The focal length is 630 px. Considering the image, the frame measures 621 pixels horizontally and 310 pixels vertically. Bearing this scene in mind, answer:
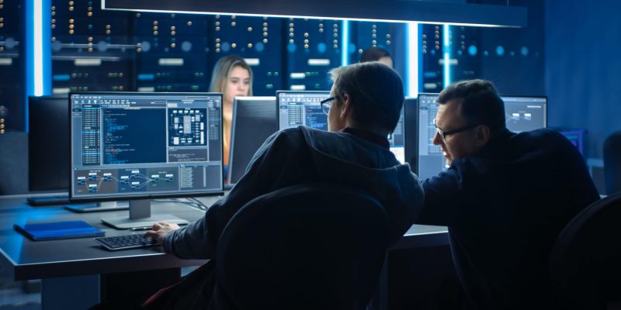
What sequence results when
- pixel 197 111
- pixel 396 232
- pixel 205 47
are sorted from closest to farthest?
pixel 396 232 → pixel 197 111 → pixel 205 47

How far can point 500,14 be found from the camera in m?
3.21

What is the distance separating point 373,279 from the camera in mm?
1355

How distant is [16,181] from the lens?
274cm

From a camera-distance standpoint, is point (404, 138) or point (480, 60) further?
point (480, 60)

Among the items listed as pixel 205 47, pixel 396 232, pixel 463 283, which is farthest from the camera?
pixel 205 47

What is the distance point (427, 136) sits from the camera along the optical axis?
2.75 metres

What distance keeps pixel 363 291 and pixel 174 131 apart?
1125 mm

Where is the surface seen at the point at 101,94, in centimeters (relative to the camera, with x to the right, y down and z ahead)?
(-70, -20, 213)

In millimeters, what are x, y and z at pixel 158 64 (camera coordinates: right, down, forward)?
(-1966, -1171, 8203)

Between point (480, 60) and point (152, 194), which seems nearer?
point (152, 194)

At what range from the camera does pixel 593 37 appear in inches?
193

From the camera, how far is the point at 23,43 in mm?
4449

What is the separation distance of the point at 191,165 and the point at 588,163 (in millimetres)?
3636

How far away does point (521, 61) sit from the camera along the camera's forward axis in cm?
582

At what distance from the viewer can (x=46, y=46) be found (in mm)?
4598

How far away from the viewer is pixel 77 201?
83.0 inches

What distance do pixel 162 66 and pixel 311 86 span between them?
1.98 metres

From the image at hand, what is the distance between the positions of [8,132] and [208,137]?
1.01 m

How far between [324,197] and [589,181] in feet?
3.14

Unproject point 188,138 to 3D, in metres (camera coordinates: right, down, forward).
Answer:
(-0.43, -0.06, 2.23)

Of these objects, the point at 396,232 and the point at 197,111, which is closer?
the point at 396,232

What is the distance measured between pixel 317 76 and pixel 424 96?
234 inches
